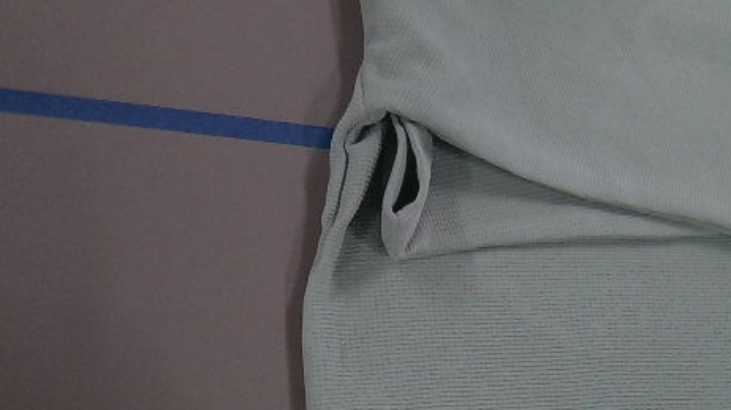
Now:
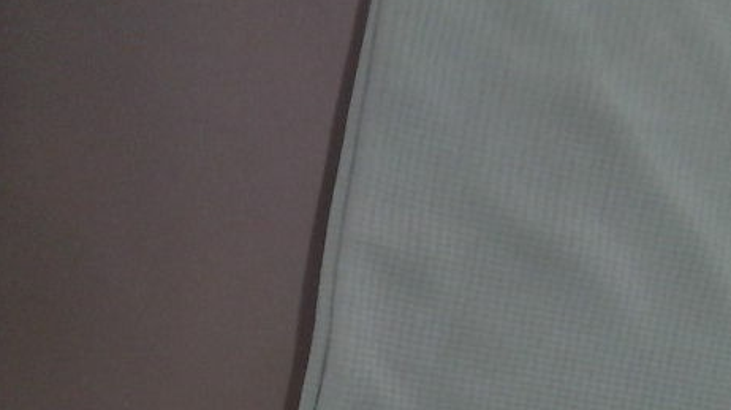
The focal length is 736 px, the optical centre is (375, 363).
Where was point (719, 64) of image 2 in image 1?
out of view
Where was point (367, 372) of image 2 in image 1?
out of view
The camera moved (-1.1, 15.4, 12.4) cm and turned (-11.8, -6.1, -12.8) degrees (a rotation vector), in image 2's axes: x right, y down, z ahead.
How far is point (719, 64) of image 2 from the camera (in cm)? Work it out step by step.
In image 1: out of view, so can't triangulate
Depth by eye ≈ 18.8 cm
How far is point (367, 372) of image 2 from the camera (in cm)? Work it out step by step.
In image 1: out of view, so can't triangulate
Depth by eye ≈ 18.1 cm
